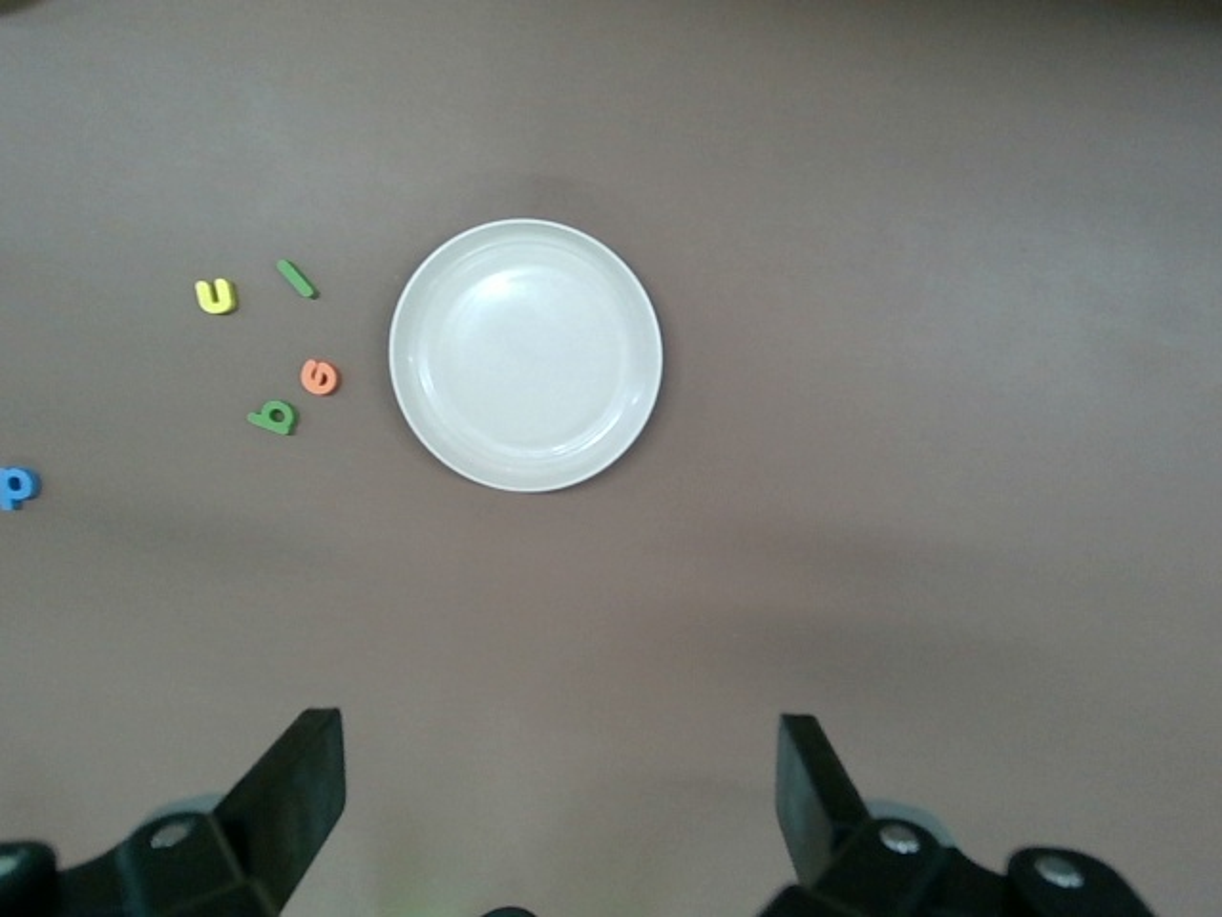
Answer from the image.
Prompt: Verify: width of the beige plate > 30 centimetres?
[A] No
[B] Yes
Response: A

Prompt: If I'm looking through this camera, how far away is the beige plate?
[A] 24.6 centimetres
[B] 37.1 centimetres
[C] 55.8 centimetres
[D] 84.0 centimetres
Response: C

